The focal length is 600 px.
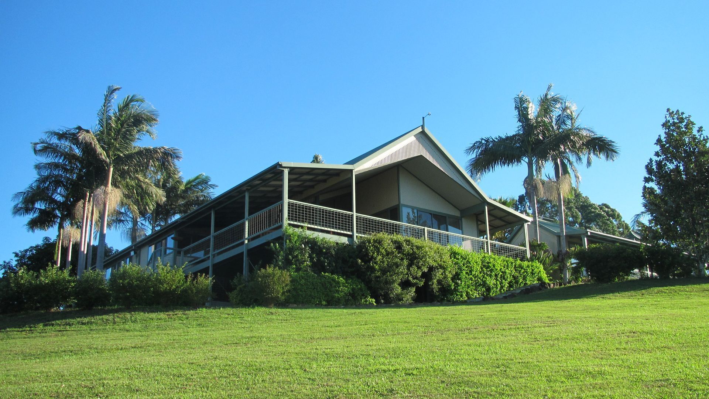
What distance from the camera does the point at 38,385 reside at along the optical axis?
880 centimetres

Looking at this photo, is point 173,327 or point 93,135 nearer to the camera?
point 173,327

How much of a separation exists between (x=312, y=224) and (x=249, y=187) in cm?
283

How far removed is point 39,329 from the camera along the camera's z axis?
15.9 metres

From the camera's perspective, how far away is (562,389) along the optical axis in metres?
7.48

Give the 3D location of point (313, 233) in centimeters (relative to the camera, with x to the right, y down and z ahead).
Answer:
(-137, 112, 2008)

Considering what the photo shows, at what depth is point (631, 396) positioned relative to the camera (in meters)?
7.08

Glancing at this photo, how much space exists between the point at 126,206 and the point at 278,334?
24.2 metres

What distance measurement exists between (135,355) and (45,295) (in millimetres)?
9863

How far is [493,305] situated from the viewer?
60.1 feet

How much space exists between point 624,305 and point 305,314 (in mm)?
8740

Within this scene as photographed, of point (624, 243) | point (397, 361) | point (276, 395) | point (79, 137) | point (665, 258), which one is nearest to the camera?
point (276, 395)

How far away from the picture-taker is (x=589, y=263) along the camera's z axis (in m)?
23.0

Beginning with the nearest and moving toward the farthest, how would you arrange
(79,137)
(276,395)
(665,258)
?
(276,395) → (665,258) → (79,137)

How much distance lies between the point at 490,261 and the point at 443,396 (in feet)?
56.1

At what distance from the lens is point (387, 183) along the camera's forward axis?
2547 centimetres

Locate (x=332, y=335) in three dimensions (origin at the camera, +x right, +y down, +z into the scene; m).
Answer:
(-0.45, 2.77, 12.30)

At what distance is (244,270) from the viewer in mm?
20531

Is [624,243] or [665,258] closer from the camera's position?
[665,258]

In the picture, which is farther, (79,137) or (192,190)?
(192,190)

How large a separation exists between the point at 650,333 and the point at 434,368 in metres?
4.68

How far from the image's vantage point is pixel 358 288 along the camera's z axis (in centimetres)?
1944

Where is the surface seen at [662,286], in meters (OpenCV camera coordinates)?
(10.11, 2.87, 19.86)
